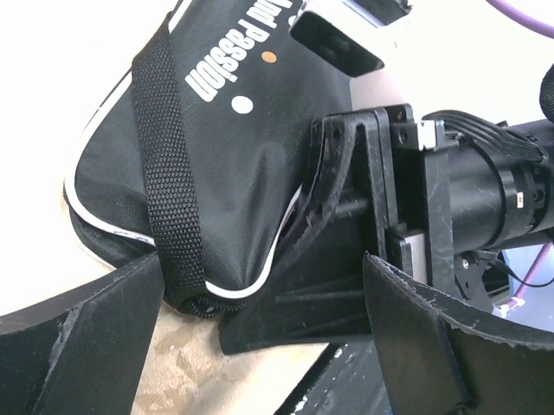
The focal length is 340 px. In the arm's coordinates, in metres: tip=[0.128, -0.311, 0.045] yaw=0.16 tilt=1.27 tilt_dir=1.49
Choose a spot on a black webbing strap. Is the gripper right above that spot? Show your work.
Black webbing strap: at (158, 112)
Spot straight below the gripper: (223, 276)
Gap right in the picture ≈ -0.051 m
Gap up in the picture ≈ 0.061 m
Picture right, in the arm's axes = (cos(yaw), sin(yaw)) = (cos(0.16), sin(0.16)) = (0.987, 0.159)
Picture up, in the arm's axes = (-sin(yaw), cos(yaw)) = (-0.159, 0.987)
Move = gap right × picture right + gap up × picture up = -0.051 × (0.987, 0.159) + 0.061 × (-0.159, 0.987) = (-0.060, 0.052) m
Target = tip + move = (0.128, -0.311) + (-0.060, 0.052) = (0.068, -0.259) m
Length of the move = √((-0.060)² + 0.052²) = 0.079 m
Lined up (within 0.02 m)? 0.079 ≥ 0.02, so no
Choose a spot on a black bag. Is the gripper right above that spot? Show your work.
Black bag: at (189, 166)
Spot straight below the gripper: (223, 276)
Gap right in the picture ≈ -0.038 m
Gap up in the picture ≈ 0.037 m
Picture right, in the arm's axes = (cos(yaw), sin(yaw)) = (cos(0.16), sin(0.16)) = (0.987, 0.159)
Picture up, in the arm's axes = (-sin(yaw), cos(yaw)) = (-0.159, 0.987)
Move = gap right × picture right + gap up × picture up = -0.038 × (0.987, 0.159) + 0.037 × (-0.159, 0.987) = (-0.043, 0.030) m
Target = tip + move = (0.128, -0.311) + (-0.043, 0.030) = (0.085, -0.281) m
Length of the move = √((-0.043)² + 0.030²) = 0.052 m
Lined up (within 0.02 m)? 0.052 ≥ 0.02, so no
